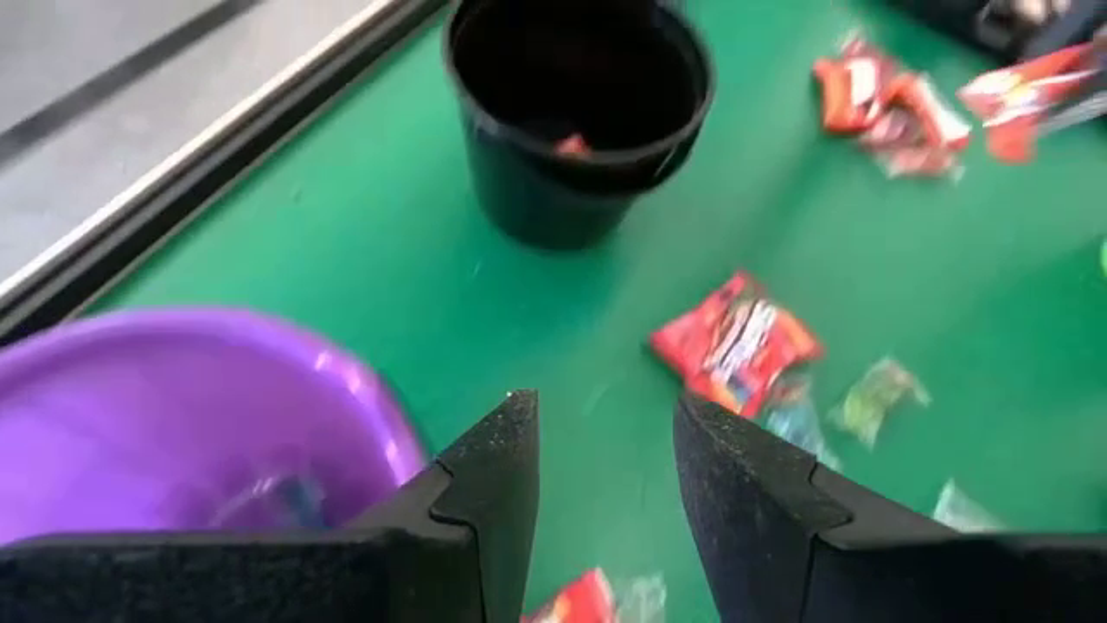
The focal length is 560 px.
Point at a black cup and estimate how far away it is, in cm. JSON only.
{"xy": [585, 68], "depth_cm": 37.4}
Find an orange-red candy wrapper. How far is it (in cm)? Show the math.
Location: (739, 338)
Endpoints: (699, 307), (773, 385)
Span in the image = √((773 − 699)² + (385 − 307)²) = 108 px
Physical span ≈ 6.6 cm
Distance from the camera = focal length × physical span / span in the image = 560 × 6.6 / 108 = 34.2 cm
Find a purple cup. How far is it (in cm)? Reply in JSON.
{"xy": [182, 412], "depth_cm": 22.3}
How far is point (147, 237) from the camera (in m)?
0.330
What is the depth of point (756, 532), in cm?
7.2
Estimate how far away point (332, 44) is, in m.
0.403
